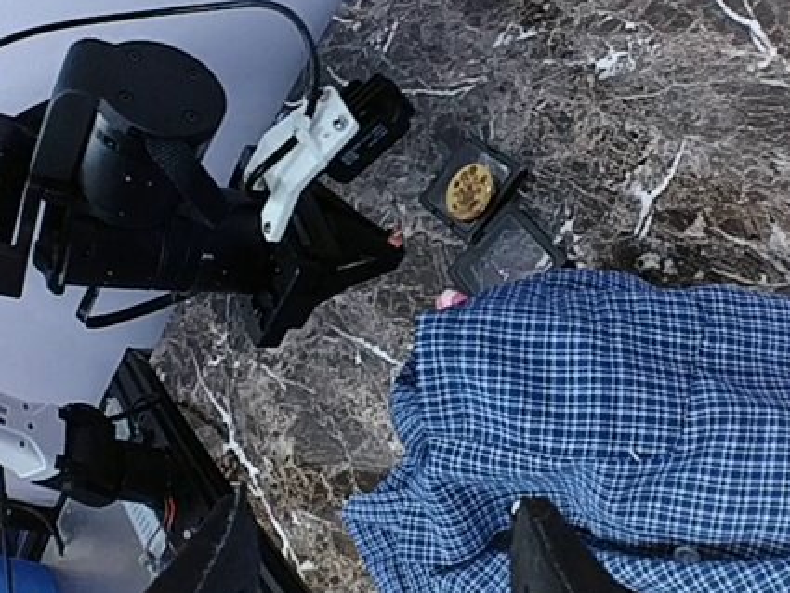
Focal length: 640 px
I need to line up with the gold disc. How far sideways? Right by 2.4 inches.
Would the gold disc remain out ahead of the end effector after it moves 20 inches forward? No.
